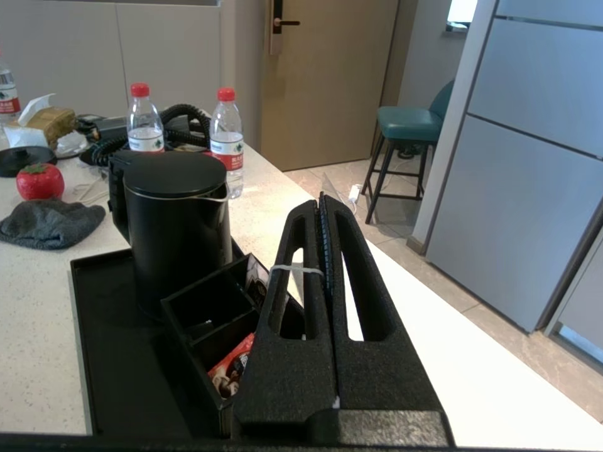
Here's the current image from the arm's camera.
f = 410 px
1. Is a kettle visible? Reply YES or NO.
YES
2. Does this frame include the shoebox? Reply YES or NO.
NO
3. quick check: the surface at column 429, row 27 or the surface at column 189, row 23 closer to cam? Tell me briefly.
The surface at column 189, row 23 is the nearer one.
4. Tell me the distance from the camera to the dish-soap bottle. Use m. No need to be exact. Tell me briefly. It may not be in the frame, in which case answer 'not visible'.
not visible
